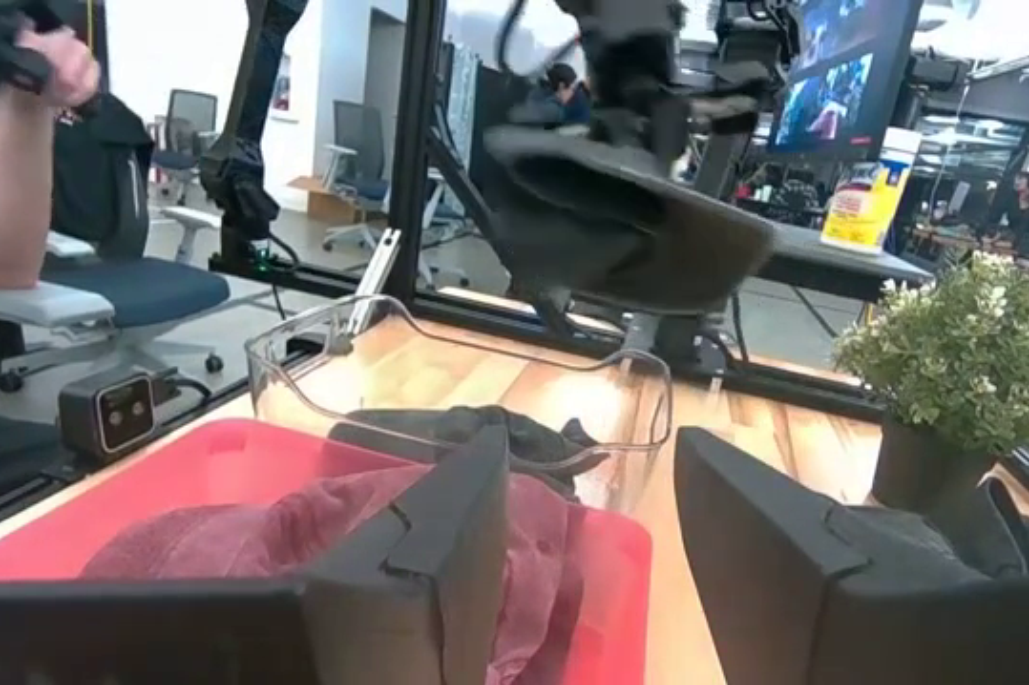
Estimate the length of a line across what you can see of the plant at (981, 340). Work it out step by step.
Actual size ~ 14.5 cm
Endpoints: (972, 261), (995, 454)
Size in the image = sqrt((995 - 972)**2 + (454 - 261)**2) = 194 px
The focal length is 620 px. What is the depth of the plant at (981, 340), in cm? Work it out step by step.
Depth = focal length * actual size / size in the image = 620 * 14.5 / 194 = 46.3 cm
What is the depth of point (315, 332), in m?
0.675
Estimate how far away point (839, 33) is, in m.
1.093
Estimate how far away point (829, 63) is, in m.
1.116
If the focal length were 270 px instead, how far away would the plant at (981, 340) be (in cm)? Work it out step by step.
Depth = focal length * actual size / size in the image = 270 * 14.5 / 194 = 20.2 cm
